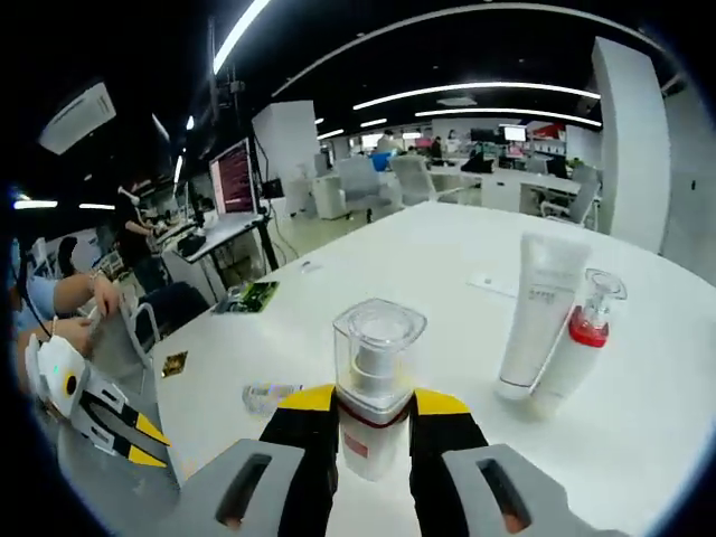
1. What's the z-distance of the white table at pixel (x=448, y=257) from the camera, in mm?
530
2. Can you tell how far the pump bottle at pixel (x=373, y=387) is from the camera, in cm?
8.0
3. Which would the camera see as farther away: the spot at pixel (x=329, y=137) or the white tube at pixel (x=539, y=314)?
spot at pixel (x=329, y=137)
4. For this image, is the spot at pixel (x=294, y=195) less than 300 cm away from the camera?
no
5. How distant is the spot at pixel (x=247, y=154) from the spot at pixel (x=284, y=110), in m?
4.364
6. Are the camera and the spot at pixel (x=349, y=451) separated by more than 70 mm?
yes
